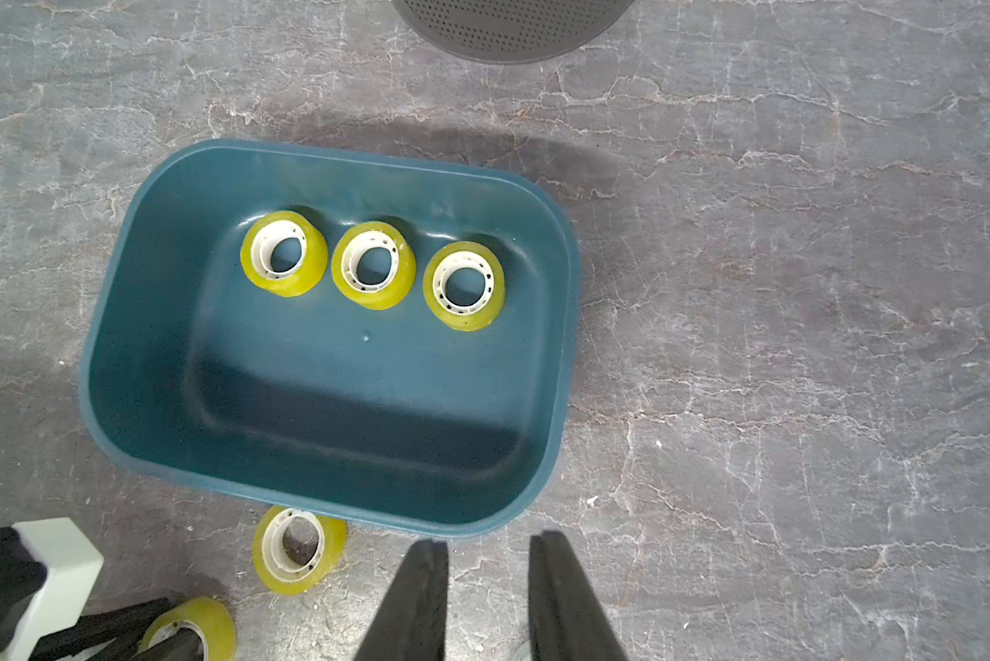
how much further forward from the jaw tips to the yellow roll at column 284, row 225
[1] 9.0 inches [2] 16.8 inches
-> 1
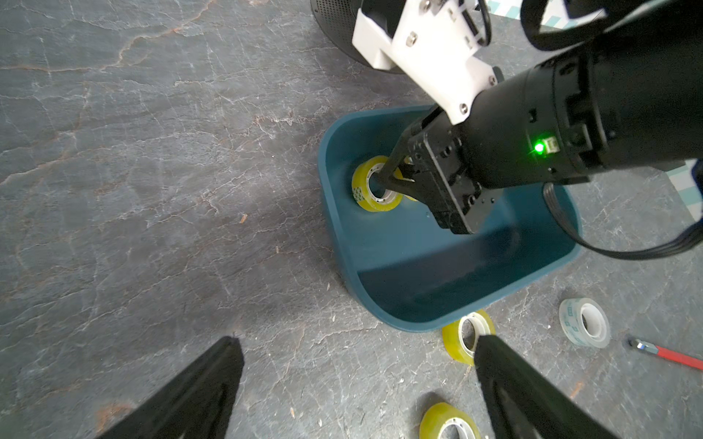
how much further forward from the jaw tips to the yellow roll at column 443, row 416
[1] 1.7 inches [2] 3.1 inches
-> 1
